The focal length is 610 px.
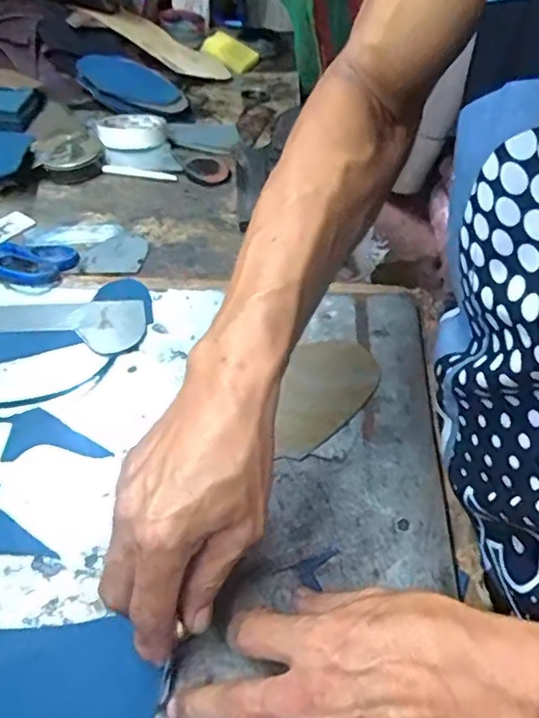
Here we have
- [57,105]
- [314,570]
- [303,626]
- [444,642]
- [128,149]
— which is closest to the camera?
[444,642]

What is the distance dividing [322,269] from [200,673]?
23.2cm

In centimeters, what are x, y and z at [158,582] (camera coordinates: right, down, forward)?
(-5.2, 10.4, 30.7)

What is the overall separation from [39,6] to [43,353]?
66.3 centimetres

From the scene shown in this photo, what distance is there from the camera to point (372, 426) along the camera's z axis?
0.453m

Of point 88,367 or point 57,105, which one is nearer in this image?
point 88,367

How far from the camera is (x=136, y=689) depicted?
1.154 feet

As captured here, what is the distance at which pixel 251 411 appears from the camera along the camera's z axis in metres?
0.315

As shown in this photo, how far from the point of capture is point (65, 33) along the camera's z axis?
878 millimetres

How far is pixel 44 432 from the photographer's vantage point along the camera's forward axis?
1.476ft

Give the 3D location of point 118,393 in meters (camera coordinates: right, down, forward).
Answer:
(-0.114, 0.024, 0.472)

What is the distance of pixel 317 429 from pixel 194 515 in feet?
0.532

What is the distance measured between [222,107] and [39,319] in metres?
0.504

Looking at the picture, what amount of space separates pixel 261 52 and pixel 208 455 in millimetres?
867

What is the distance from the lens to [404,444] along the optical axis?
0.441 m

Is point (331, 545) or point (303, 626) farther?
point (331, 545)

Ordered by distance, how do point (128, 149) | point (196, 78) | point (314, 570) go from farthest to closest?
point (196, 78) > point (128, 149) > point (314, 570)

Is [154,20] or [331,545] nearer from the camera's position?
[331,545]

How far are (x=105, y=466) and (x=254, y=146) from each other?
51.2 centimetres

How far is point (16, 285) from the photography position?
540mm

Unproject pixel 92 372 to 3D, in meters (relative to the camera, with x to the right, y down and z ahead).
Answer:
(-0.136, 0.009, 0.480)

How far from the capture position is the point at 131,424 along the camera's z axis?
0.456 metres

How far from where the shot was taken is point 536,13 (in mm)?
193
